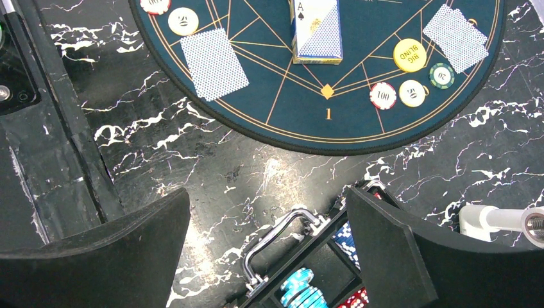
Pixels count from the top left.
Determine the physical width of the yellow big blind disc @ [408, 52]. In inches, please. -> 2.0 inches
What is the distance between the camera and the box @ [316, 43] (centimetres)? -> 37.6 centimetres
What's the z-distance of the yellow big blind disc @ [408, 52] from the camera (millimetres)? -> 409 millimetres
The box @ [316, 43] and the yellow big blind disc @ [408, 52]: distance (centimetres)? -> 14.6 centimetres
